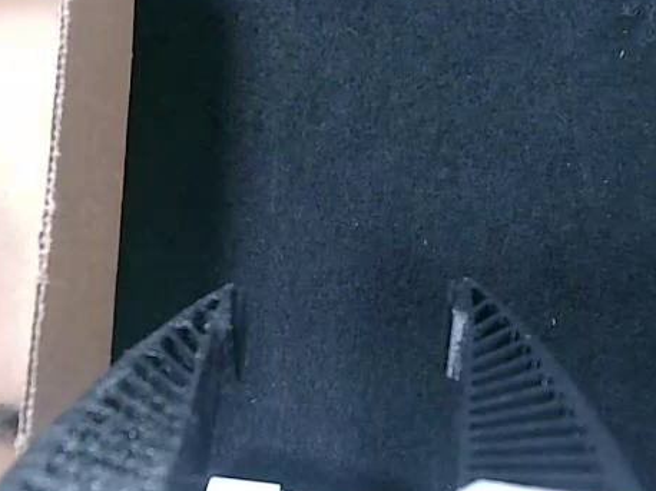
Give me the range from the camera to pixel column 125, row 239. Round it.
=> Roughly 18 cm.
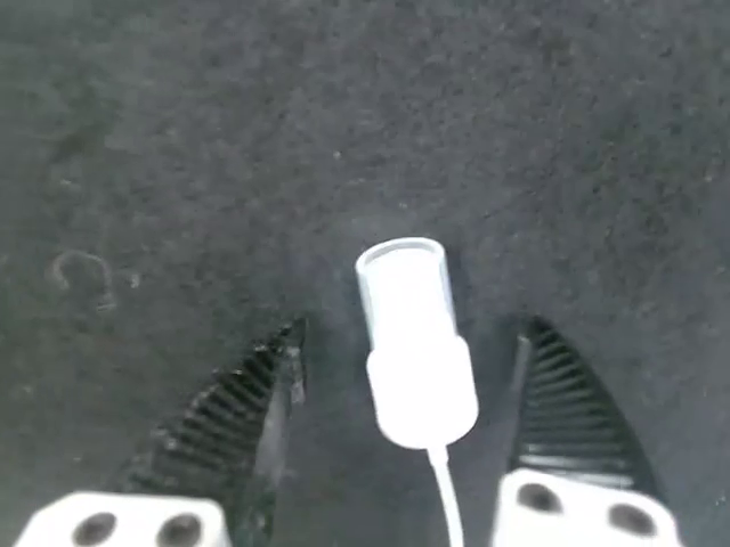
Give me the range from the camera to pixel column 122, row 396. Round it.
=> Roughly 12 cm.
